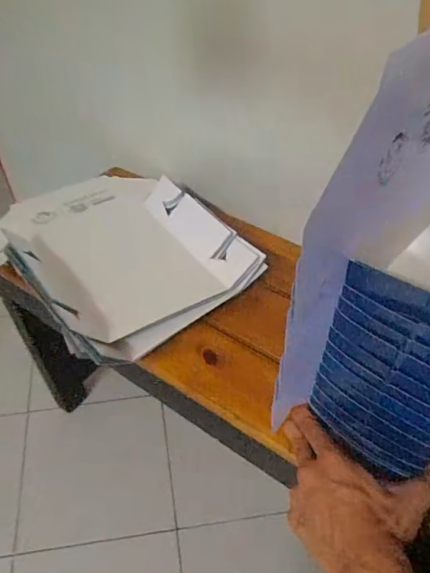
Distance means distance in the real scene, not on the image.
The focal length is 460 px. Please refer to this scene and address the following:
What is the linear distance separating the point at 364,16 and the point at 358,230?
11.25 inches

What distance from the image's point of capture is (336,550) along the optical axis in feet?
1.11

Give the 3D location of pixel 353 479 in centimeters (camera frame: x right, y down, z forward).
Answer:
(11.5, 16.1, 37.2)

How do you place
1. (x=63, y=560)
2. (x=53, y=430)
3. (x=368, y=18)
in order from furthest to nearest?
(x=53, y=430)
(x=63, y=560)
(x=368, y=18)

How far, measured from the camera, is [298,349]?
42.1 centimetres

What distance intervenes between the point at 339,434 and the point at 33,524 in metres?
0.68

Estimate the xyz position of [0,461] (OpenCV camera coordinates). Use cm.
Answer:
(-44.0, 36.0, 89.3)

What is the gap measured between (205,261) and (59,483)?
58.7cm

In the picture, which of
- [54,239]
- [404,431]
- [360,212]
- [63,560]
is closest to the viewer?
[360,212]

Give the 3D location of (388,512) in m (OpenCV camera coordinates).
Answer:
(0.138, 0.181, 0.355)

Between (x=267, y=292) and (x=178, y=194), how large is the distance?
0.649 feet

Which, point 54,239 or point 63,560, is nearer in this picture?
point 54,239

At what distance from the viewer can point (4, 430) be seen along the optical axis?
939mm

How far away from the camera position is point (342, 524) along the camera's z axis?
0.35 meters

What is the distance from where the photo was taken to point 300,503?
1.261 feet

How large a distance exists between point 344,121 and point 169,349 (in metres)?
0.38

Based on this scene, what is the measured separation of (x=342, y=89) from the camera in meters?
0.59

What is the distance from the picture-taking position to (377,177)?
0.30 m

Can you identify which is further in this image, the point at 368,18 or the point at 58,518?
the point at 58,518

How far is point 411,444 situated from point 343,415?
60mm

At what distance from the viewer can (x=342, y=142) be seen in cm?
65.8

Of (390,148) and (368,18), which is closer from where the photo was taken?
(390,148)

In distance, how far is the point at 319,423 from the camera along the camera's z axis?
425 mm
